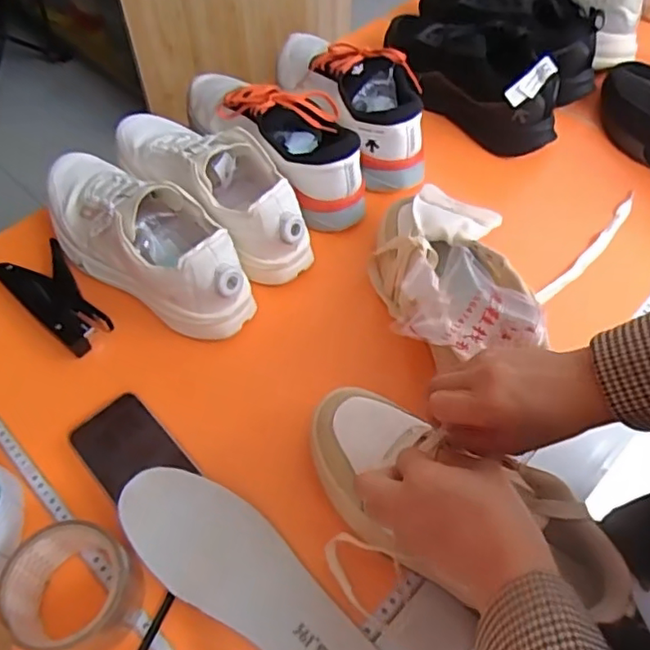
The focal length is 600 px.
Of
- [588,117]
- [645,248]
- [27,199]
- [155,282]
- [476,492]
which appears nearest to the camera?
[476,492]

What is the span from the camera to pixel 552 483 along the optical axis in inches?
17.13

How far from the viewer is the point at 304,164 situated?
639 mm

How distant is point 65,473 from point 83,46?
191.2 centimetres

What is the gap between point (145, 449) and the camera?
1.779 feet

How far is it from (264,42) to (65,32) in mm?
675

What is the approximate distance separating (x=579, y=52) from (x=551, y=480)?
1.885 ft

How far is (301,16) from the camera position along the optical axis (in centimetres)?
200.5

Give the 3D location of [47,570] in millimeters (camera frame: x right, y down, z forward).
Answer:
(-223, 198, 485)

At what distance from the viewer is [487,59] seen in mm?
714

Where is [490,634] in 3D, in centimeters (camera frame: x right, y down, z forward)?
(9.2, 17.1, 33.4)

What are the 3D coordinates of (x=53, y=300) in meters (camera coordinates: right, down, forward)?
(-0.283, -0.026, 0.626)

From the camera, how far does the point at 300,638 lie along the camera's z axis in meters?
0.462

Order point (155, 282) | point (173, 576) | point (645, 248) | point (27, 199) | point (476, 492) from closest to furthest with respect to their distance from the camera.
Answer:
point (476, 492) → point (173, 576) → point (155, 282) → point (645, 248) → point (27, 199)

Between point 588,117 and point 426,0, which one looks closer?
point 588,117

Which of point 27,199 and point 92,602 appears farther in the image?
point 27,199

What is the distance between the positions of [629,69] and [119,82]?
5.756ft

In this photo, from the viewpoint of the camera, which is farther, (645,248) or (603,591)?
(645,248)

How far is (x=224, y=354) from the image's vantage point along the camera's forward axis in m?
0.613

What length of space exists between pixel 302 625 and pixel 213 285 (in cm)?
29.7

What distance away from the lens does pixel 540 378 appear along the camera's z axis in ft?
1.315

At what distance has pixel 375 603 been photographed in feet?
1.580

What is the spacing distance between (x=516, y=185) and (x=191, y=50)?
130.1cm
